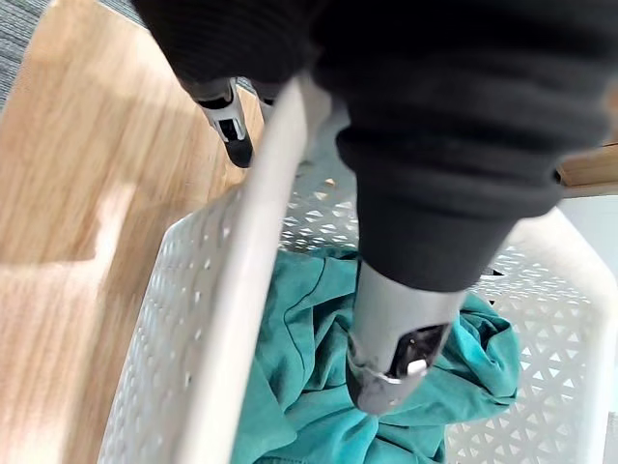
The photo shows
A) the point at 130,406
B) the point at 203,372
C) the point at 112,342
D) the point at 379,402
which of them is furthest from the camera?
the point at 112,342

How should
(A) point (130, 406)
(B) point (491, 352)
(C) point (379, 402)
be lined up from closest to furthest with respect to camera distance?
1. (C) point (379, 402)
2. (A) point (130, 406)
3. (B) point (491, 352)

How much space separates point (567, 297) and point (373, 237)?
270 millimetres

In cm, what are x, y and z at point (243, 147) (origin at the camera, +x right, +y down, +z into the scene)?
(-4.1, -5.5, 16.9)

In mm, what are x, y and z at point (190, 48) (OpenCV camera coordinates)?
(-27, -43, 65)

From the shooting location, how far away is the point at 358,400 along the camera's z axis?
0.294ft

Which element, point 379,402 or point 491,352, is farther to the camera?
point 491,352

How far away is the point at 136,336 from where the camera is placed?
0.531ft

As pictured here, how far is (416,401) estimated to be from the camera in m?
0.183

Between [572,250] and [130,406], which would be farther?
[572,250]

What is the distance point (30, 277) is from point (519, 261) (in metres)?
0.270

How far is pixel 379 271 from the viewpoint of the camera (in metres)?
0.066

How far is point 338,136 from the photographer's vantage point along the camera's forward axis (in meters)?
0.062

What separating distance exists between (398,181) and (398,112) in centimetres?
1.1

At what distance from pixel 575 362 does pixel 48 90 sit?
0.402 metres

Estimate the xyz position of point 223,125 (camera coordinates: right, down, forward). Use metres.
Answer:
(-0.048, -0.061, 0.153)

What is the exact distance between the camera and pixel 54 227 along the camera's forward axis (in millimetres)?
150

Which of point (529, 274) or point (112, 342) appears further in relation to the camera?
point (529, 274)

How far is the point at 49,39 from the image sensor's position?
0.153 meters

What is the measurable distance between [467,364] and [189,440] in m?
0.189

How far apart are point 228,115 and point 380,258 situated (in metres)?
0.119

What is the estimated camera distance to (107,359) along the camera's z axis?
0.160 m

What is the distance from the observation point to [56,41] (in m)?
0.155
